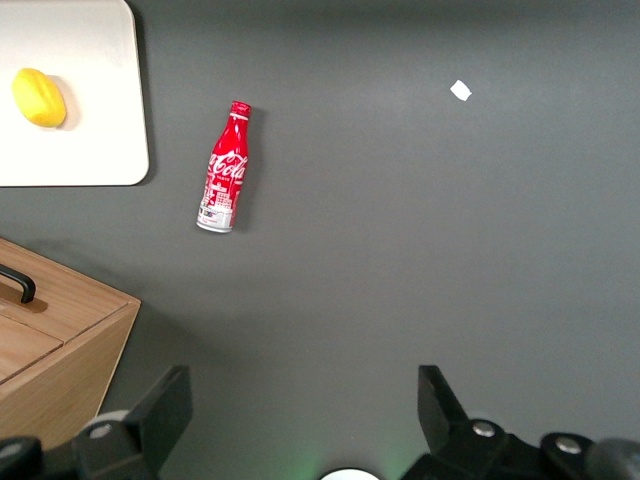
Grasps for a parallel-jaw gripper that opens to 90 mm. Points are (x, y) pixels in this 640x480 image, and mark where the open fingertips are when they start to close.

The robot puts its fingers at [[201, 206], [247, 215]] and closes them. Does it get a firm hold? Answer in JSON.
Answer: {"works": false, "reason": "off_balance"}

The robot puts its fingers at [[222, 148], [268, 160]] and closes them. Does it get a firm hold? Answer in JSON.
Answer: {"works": false, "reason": "finger_hits_object"}

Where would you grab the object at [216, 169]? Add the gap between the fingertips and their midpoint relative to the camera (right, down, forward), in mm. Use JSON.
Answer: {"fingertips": [[207, 161], [252, 174]], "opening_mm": 69, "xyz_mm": [-140, -108, 571]}

